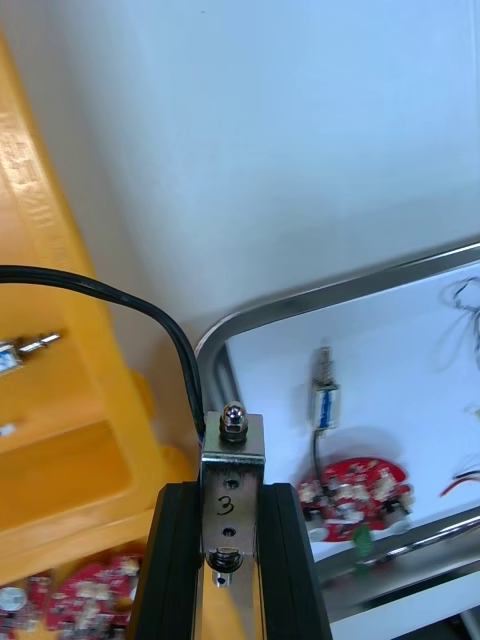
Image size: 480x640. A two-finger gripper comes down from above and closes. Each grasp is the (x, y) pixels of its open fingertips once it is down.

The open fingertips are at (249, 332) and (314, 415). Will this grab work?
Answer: No

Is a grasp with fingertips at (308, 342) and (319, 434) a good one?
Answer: Yes

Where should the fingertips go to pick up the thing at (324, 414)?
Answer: [[293, 388], [347, 384]]

